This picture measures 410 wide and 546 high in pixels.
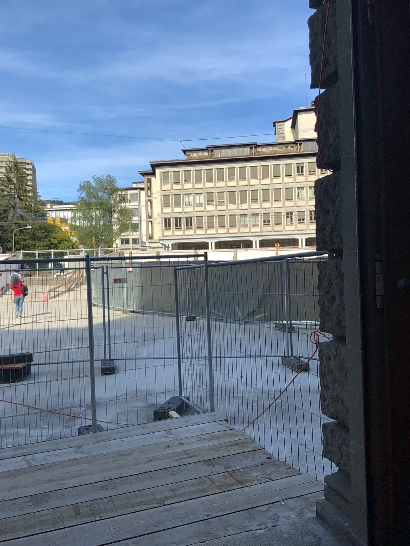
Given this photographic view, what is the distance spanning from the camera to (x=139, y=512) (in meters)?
2.96

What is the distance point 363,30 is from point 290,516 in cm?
273

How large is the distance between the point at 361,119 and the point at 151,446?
3276 mm

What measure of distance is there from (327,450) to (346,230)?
141cm

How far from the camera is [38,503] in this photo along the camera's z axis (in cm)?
312

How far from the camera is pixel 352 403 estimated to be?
2.46 metres

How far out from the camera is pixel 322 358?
286 centimetres

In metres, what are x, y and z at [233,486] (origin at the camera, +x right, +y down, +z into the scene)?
(0.20, 1.57, 3.26)

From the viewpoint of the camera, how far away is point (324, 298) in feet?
9.27

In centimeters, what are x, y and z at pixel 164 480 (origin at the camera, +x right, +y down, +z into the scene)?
(-30, 159, 339)

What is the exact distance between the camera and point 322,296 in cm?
285

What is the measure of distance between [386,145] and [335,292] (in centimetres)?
103

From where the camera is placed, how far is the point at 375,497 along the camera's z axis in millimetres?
1973

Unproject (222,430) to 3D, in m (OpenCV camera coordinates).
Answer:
(0.17, 1.58, 4.40)

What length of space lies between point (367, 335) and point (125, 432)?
128 inches

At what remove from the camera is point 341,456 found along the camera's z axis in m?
2.60

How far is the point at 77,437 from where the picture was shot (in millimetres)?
4438
